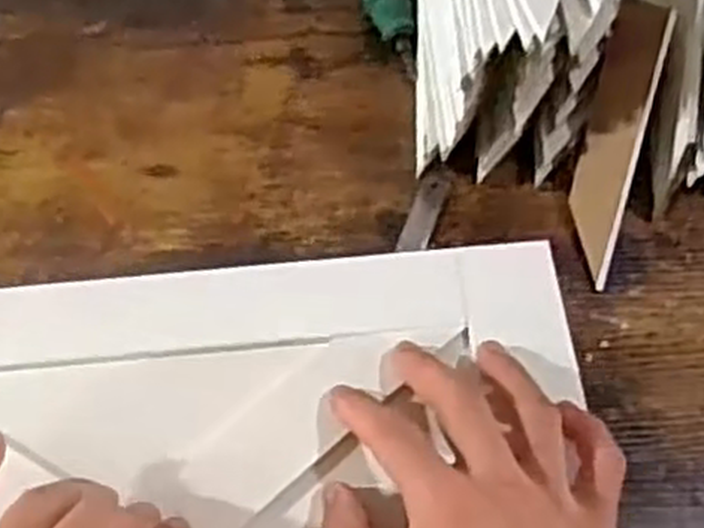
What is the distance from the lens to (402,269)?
479 mm

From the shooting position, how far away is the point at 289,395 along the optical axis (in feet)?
1.46

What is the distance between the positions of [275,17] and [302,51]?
40 mm

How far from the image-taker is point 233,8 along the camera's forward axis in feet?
2.51

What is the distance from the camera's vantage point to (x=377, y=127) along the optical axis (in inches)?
27.75

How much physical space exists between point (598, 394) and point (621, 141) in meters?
0.16

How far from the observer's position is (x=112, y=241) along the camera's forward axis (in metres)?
0.66

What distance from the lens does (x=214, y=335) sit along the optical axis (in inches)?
18.48

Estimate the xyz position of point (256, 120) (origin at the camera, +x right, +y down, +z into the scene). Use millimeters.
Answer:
(-69, -99, 710)

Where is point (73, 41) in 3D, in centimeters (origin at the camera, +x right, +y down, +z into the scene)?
(-20.6, -16.1, 73.8)

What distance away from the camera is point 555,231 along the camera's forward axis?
0.65 metres

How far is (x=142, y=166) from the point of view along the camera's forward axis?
2.245 ft

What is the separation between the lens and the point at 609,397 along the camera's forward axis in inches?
24.28

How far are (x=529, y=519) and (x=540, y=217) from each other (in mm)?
315

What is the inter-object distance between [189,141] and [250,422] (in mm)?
311

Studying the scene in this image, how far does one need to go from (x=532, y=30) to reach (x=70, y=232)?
31.8 cm

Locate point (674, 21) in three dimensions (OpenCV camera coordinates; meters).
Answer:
(0.187, -0.138, 0.620)
